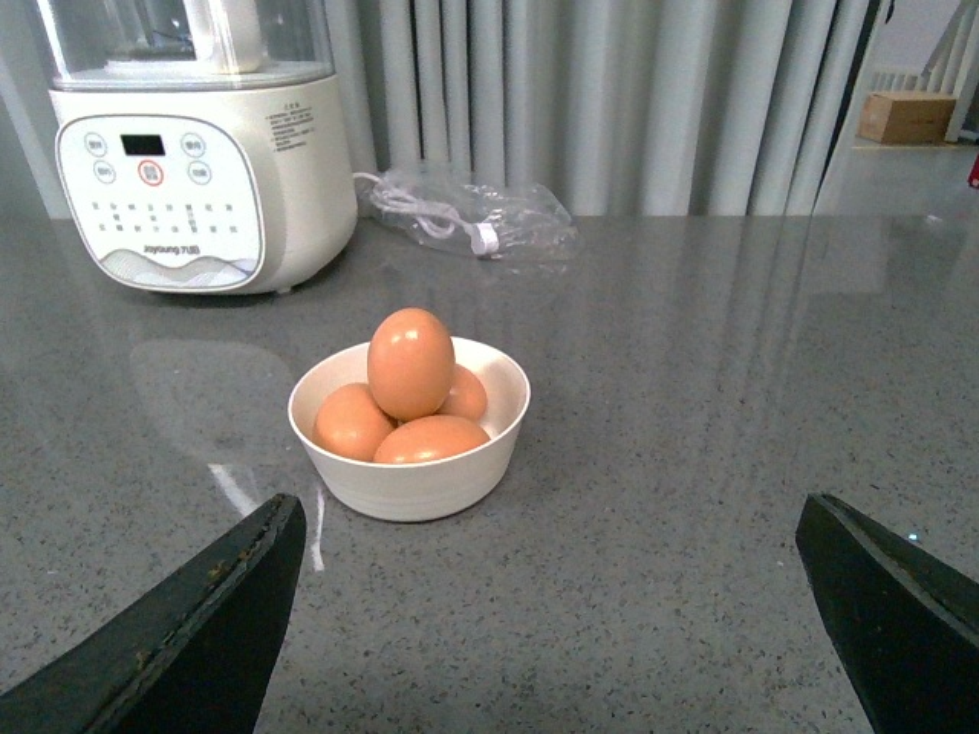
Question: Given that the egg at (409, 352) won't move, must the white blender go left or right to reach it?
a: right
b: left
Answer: a: right

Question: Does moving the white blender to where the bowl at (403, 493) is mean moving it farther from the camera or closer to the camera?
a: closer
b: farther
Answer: a: closer

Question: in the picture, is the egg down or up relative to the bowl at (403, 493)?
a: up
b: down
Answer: a: up

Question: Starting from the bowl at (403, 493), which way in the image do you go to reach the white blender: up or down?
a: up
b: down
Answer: a: up

